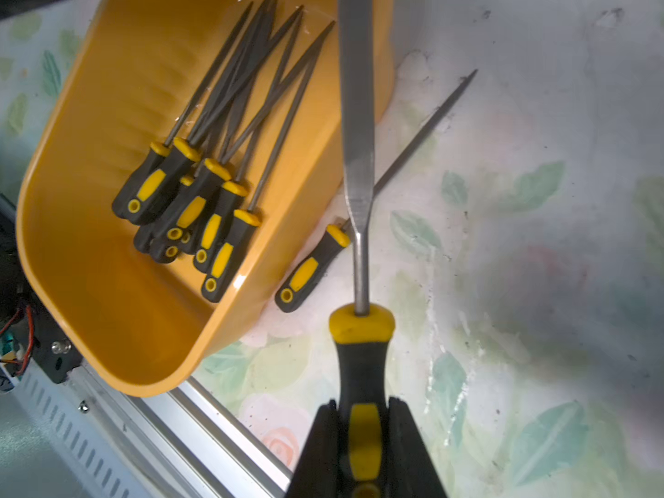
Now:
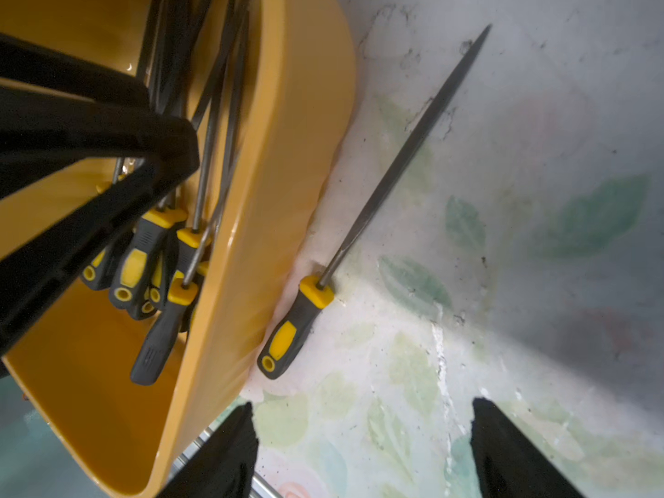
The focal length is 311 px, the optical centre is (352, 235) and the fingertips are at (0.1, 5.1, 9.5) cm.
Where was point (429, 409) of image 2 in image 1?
[418, 334]
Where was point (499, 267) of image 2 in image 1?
[476, 218]
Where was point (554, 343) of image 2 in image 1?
[511, 272]
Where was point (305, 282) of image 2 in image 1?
[331, 226]
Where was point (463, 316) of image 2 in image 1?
[450, 255]
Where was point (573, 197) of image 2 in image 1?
[523, 173]
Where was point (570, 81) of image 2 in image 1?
[521, 105]
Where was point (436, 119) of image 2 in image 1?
[440, 120]
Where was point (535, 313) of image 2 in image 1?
[499, 251]
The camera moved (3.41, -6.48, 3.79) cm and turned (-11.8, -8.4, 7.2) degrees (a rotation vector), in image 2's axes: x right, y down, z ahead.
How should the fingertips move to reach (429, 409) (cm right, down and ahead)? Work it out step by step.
Match in image 1: (418, 334)
Lens distortion: small
With the camera's turn undone = (418, 334) rotated by (11.8, 8.4, -7.2) degrees = (472, 258)
Disparity in y = 258 - 409 = -151 px
Pixels from centre = 258 - 235 = 23 px
Depth = (focal length × move down - pixels from centre × move ahead) / disparity = (311 × (-6.48) - 23 × 3.79) / (-151) = (-2015.28 - 87.17) / (-151) = -2102.45 / (-151) = 13.9 cm
Right of the camera ≈ 3.5 cm
Down from the camera ≈ 7.2 cm
From the fingertips = (right, down, depth) - fingertips = (3.5, 7.2, 13.9) - (0.1, 5.1, 9.5) = (3.4, 2.1, 4.4) cm
Between the fingers? no
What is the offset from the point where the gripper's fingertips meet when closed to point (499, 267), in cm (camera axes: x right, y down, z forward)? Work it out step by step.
Match in image 1: (476, 218)
Lens distortion: small
With the camera's turn undone = (476, 218) rotated by (11.8, 8.4, -7.2) degrees = (531, 128)
Disparity in y = 128 - 267 = -139 px
Pixels from centre = 128 - 235 = -107 px
Depth = (focal length × move down - pixels from centre × move ahead) / disparity = (311 × (-6.48) - (-107) × 3.79) / (-139) = (-2015.28 - (-405.53)) / (-139) = -1609.75 / (-139) = 11.6 cm
Right of the camera = (x - centre x) × depth / focal length = (499 - 352) × 11.6 / 311 = 5.5 cm
Down from the camera = (y - centre y) × depth / focal length = (267 - 235) × 11.6 / 311 = 1.2 cm
From the fingertips = (right, down, depth) - fingertips = (5.5, 1.2, 11.6) - (0.1, 5.1, 9.5) = (5.4, -3.9, 2.1) cm
Between the fingers? no
